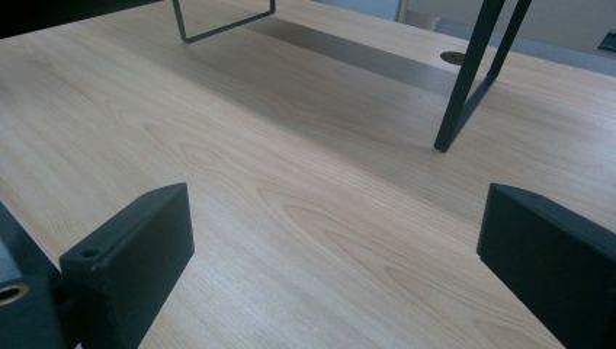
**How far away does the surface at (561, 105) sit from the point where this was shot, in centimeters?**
About 43.4 centimeters.

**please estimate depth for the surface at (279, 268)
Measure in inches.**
About 9.7 inches.

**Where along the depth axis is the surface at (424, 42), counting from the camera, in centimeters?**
About 58.8 centimeters.

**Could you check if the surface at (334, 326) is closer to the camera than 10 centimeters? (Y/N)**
N.

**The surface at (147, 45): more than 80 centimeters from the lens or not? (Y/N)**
N.

